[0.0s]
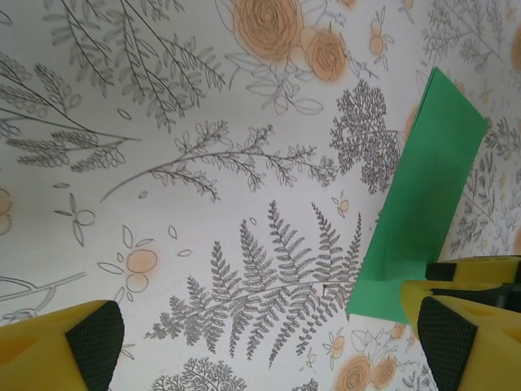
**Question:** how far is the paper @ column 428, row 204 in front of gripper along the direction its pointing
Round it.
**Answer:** 16 centimeters

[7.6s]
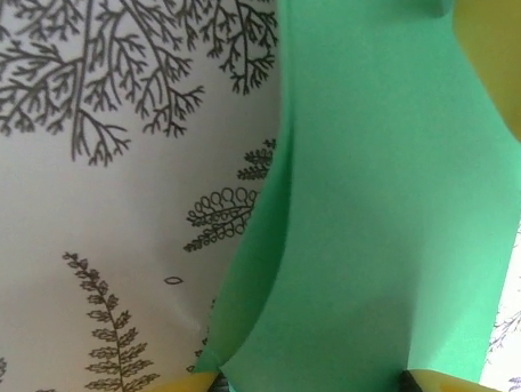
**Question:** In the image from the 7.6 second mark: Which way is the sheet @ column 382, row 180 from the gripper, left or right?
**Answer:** right

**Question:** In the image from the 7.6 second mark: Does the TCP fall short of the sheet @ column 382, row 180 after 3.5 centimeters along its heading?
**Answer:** no

